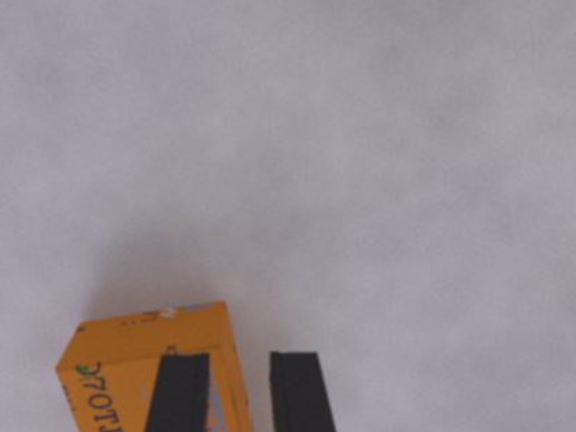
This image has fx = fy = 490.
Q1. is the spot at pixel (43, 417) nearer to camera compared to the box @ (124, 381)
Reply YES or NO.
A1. NO

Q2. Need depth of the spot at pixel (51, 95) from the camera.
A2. ~4.7 inches

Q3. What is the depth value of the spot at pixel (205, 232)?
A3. ~5.4 inches

